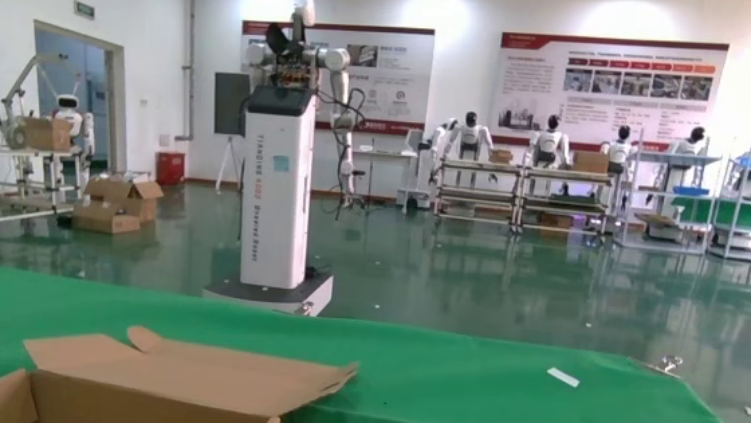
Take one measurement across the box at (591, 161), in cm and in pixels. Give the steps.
Real size ~ 35.2 cm
Opposite edges: (575, 160), (608, 164)
Apparent size = sqrt((608 - 575)**2 + (164 - 160)**2) = 33 px
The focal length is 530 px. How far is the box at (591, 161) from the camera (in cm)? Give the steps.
Depth = focal length * real size / apparent size = 530 * 35.2 / 33 = 565.3 cm
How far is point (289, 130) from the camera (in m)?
2.447
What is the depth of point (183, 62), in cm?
674.8
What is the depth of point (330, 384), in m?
0.543
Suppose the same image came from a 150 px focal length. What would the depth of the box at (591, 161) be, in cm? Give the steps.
Depth = focal length * real size / apparent size = 150 * 35.2 / 33 = 160.0 cm
